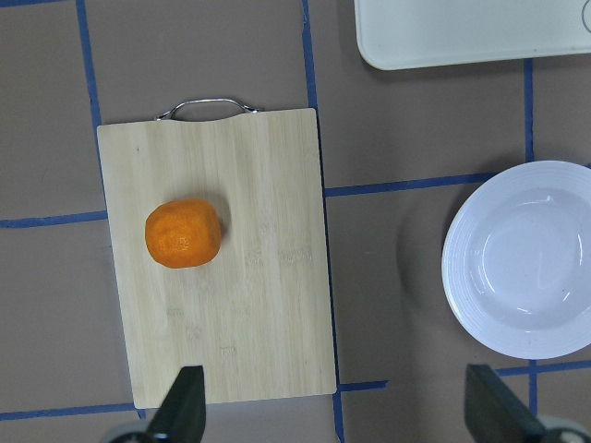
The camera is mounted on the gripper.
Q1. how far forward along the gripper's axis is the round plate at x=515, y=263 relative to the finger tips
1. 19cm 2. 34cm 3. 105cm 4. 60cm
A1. 2

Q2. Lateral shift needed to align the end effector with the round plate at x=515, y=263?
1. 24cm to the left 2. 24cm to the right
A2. 2

